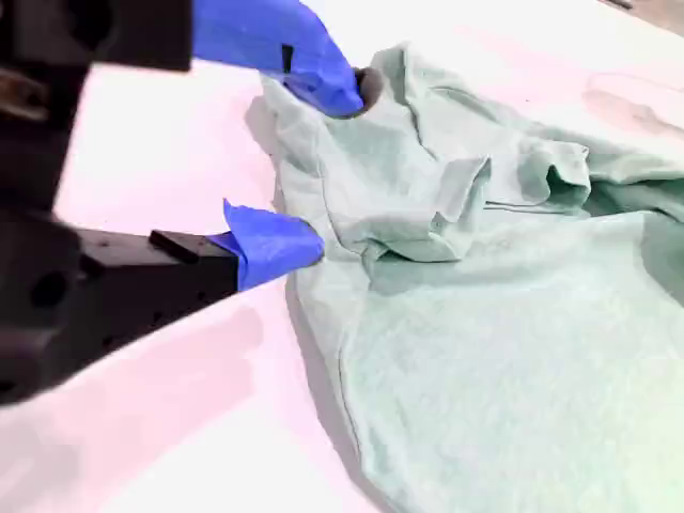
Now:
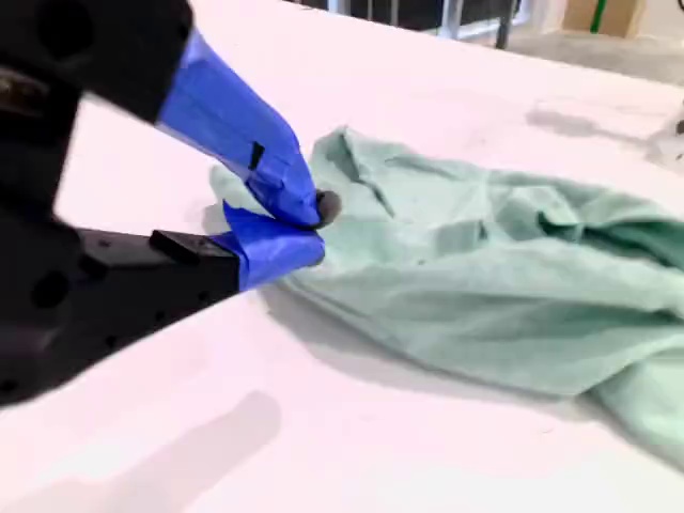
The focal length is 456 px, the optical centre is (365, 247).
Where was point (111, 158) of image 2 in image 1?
[116, 85]
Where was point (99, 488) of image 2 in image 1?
[58, 436]
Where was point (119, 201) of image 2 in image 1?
[118, 136]
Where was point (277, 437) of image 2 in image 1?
[234, 415]
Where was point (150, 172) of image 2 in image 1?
[154, 109]
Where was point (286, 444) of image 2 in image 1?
[242, 422]
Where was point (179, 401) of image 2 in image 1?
[147, 363]
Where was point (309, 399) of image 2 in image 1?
[272, 382]
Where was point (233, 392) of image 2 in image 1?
[201, 364]
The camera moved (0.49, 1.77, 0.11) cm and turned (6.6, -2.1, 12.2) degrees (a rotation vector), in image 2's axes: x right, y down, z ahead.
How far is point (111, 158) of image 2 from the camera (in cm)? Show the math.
Same point in image 1: (116, 85)
Lens distortion: too large to triangulate
Depth ≈ 26.0 cm
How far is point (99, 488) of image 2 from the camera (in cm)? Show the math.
Same point in image 1: (58, 436)
Lens distortion: too large to triangulate
Depth ≈ 11.9 cm
